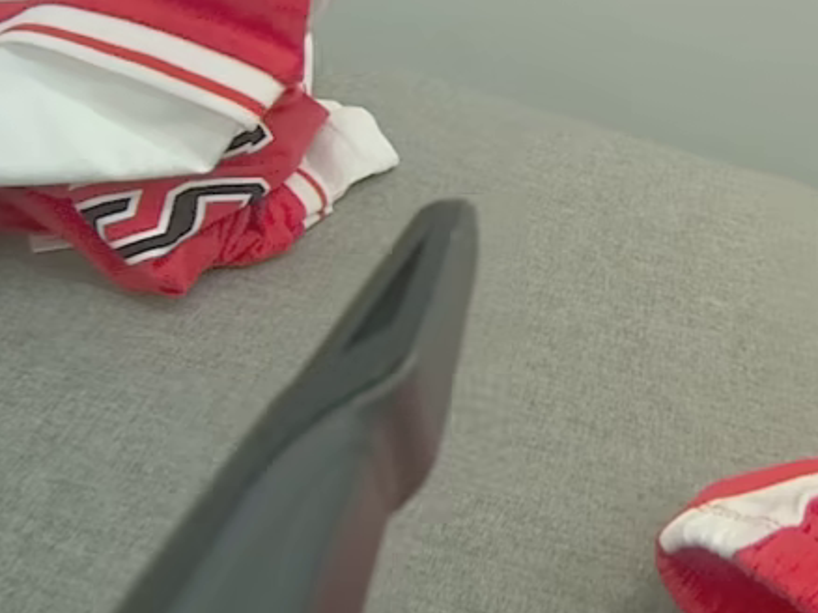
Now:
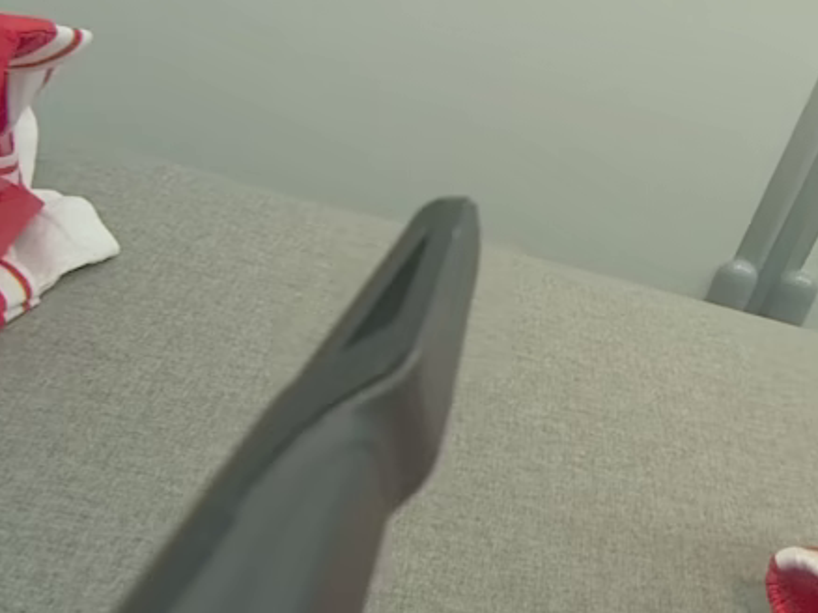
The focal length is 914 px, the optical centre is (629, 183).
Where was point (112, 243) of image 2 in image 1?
[392, 155]
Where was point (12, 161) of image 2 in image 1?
[298, 70]
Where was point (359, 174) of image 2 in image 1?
[582, 92]
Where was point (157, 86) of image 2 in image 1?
[391, 3]
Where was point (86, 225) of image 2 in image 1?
[368, 135]
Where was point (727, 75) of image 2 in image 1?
out of view
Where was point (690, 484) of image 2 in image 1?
out of view
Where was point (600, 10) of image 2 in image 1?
out of view
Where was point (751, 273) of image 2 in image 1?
out of view
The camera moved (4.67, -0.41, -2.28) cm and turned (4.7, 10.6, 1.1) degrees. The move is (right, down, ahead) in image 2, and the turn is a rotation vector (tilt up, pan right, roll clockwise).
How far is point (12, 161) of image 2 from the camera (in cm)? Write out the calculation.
Match in image 1: (298, 70)
Lens distortion: too large to triangulate
Depth ≈ 33.8 cm
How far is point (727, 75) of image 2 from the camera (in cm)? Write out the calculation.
Match in image 1: out of view, so can't triangulate
Depth ≈ 73.7 cm
